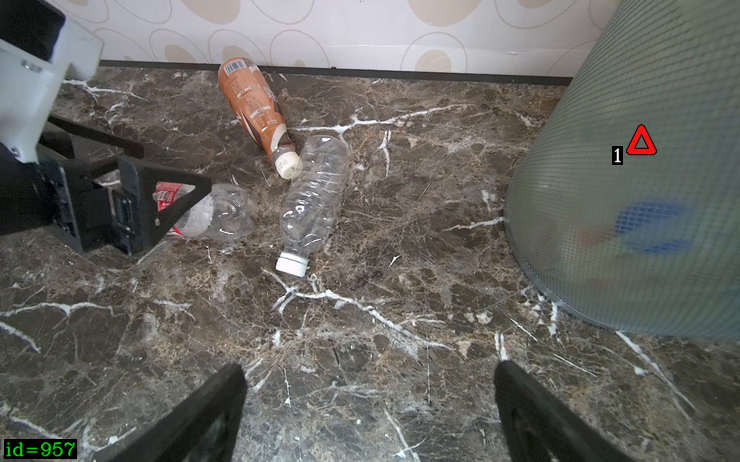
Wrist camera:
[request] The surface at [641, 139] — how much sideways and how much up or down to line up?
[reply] 0.14 meters to the right; 0.07 meters up.
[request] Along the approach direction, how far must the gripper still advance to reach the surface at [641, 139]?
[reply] About 0.08 meters.
